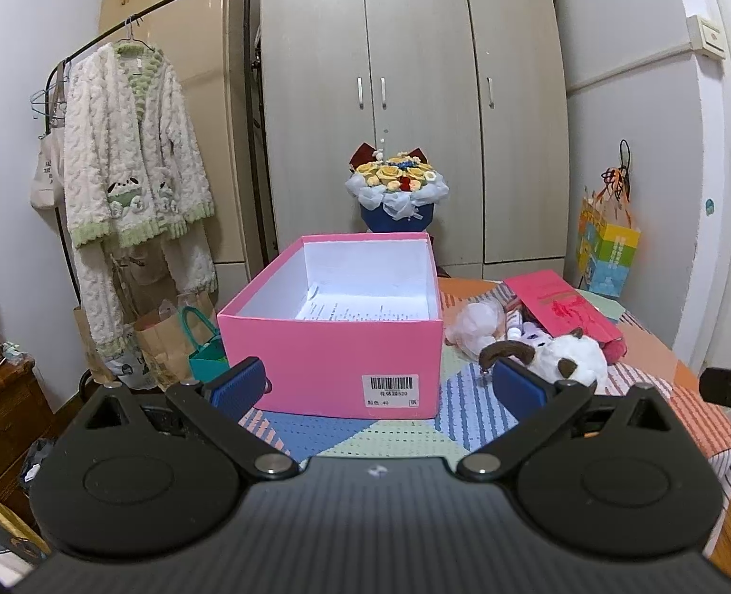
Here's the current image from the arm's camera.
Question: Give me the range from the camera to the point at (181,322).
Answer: About 1.063 m

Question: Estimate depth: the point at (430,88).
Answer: About 0.970 m

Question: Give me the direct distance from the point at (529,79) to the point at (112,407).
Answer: About 1.312 m

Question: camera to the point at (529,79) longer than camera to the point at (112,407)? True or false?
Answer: True

